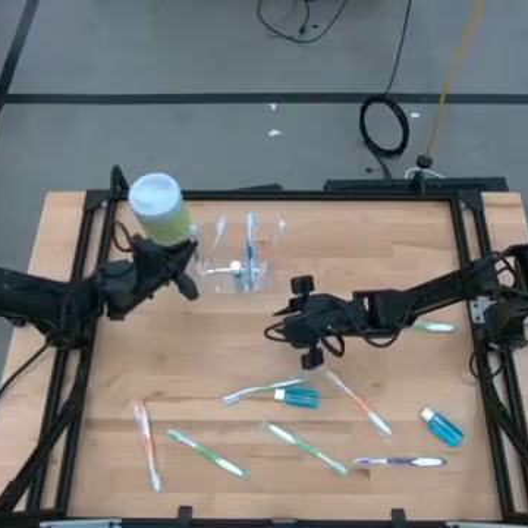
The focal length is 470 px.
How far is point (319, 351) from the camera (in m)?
0.912
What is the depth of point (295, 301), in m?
0.894
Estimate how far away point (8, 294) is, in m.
0.756
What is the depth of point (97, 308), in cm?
82.9
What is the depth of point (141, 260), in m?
0.871
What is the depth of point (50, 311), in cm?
89.3
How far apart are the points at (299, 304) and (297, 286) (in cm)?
3.6
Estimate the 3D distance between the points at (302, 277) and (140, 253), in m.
0.306
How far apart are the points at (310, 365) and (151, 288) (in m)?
0.335
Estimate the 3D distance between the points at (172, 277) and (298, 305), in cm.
25.0
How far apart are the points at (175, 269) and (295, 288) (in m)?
0.234
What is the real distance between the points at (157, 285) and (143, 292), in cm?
3.2
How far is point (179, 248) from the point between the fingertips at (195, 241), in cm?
4.0
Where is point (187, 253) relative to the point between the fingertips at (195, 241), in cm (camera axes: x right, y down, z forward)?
-1.2, 2.5, -3.0
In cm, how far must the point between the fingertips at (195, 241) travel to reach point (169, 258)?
6.5
